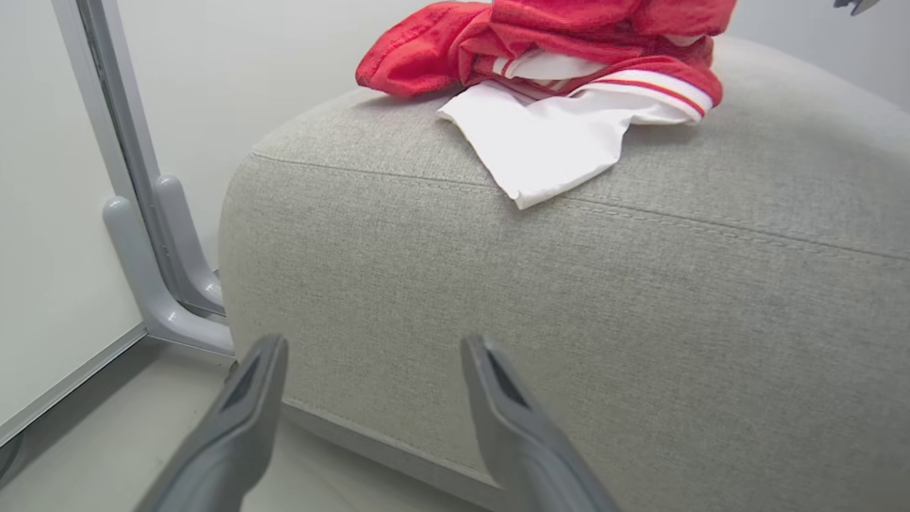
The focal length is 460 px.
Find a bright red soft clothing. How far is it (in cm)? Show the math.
Location: (616, 26)
Edge pixels: (379, 37), (712, 45)
Size in pixels = √((712 − 379)² + (45 − 37)²) = 333 px
Physical size ≈ 21.8 cm
Distance from the camera = focal length × physical size ÷ size in pixels = 460 × 21.8 ÷ 333 = 30.1 cm
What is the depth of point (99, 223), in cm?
52.6
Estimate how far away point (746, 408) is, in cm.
23.4
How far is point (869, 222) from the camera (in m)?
0.209
